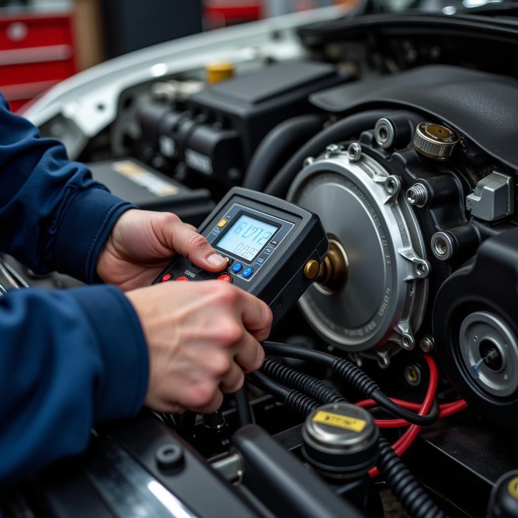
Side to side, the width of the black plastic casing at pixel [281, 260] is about 10.9 cm.
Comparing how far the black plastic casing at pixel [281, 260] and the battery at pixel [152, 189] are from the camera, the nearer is the black plastic casing.
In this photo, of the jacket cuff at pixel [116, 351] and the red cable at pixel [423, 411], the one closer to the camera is the jacket cuff.
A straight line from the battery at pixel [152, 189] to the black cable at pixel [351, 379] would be 41.1 cm long.
